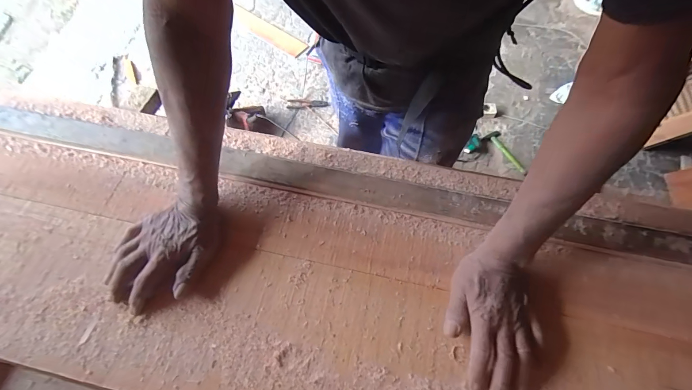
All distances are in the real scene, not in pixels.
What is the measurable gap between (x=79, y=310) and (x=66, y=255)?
87mm

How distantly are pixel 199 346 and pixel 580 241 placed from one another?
1.749 feet

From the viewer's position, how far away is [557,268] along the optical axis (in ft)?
1.42

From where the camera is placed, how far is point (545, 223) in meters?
0.36

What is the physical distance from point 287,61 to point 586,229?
1.56 metres

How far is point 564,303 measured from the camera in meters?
0.41

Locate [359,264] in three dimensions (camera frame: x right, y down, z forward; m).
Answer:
(0.020, 0.097, 0.444)

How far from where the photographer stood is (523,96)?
144.9 centimetres

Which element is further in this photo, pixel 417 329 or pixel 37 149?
pixel 37 149

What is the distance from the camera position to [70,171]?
521 mm

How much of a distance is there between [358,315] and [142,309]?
0.28m

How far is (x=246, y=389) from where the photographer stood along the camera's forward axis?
38.2cm

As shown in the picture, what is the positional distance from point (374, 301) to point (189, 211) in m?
0.27

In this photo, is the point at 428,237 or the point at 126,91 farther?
the point at 126,91

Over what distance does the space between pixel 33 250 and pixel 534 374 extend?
0.68m

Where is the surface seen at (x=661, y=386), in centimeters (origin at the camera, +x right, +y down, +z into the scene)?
(37.5, 22.7, 36.8)

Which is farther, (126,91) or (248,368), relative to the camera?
(126,91)

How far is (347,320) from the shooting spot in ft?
1.36

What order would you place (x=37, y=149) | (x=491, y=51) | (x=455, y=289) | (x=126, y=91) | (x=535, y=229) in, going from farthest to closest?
(x=126, y=91)
(x=37, y=149)
(x=491, y=51)
(x=455, y=289)
(x=535, y=229)

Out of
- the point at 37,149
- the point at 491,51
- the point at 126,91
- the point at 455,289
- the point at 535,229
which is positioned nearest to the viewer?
the point at 535,229

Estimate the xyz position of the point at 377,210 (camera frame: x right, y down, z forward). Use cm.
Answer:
(4.8, 2.3, 47.8)

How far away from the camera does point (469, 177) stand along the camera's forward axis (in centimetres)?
50.2

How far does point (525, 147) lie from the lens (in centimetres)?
136.0
